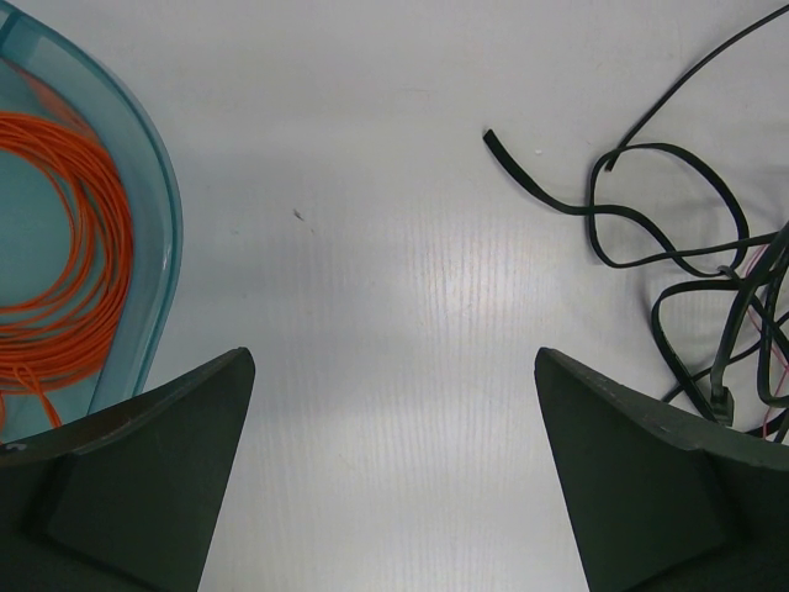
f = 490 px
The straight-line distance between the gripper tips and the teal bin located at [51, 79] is 0.148 metres.
